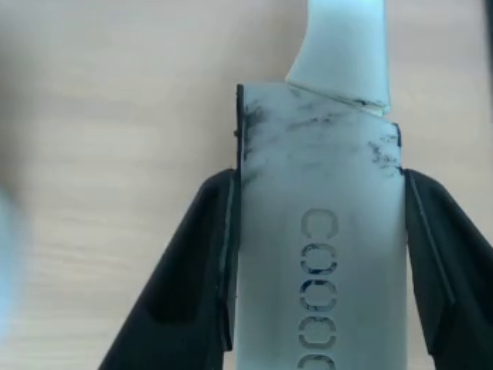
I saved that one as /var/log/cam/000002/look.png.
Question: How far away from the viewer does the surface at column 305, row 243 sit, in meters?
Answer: 0.132

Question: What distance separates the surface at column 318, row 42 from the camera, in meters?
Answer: 0.147

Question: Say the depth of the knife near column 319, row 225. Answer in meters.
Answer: 0.134

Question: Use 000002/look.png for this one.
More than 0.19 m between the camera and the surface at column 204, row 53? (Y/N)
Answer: Y

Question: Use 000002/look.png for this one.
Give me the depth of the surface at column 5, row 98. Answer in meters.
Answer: 0.419

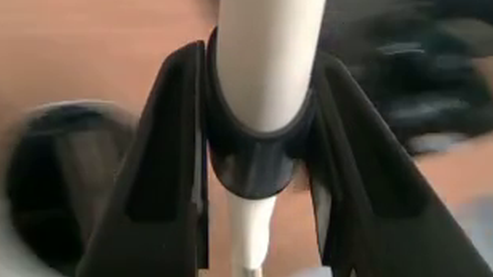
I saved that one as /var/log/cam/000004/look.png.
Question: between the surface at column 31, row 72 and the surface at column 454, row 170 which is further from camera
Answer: surface at column 454, row 170

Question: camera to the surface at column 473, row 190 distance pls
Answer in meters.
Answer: 0.984

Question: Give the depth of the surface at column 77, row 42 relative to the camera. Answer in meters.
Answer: 0.666

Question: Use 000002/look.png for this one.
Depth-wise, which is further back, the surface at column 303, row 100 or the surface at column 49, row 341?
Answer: surface at column 49, row 341

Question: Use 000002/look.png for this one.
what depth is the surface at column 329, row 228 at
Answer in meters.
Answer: 0.133

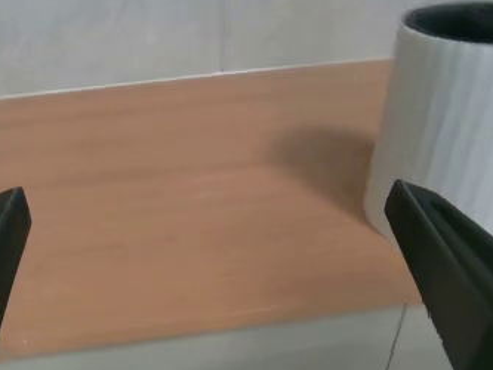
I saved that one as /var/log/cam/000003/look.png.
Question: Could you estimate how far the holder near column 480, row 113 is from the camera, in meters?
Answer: 0.406

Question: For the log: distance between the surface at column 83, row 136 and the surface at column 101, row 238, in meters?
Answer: 0.260

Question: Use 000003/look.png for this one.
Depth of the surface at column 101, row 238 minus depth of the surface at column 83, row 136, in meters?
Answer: -0.208

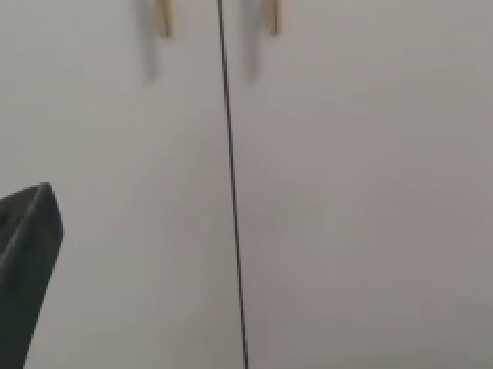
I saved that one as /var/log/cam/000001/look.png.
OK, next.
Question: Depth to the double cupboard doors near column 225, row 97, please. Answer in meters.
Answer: 0.597

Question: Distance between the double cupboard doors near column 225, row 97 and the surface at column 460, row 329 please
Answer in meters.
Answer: 0.386

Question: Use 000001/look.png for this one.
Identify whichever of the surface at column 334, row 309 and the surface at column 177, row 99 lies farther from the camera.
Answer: surface at column 334, row 309

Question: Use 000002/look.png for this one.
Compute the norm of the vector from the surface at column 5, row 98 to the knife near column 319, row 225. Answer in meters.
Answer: 0.375

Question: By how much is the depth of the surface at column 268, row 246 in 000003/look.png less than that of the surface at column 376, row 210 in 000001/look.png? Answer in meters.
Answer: 0.170

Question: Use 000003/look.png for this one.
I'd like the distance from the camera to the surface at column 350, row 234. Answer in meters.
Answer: 0.516

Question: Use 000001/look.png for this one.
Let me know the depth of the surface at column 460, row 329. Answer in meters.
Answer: 0.759

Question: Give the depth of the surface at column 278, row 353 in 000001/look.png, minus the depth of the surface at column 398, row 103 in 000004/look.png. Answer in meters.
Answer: -0.145

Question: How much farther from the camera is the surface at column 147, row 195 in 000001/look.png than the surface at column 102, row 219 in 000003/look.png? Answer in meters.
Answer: 0.124

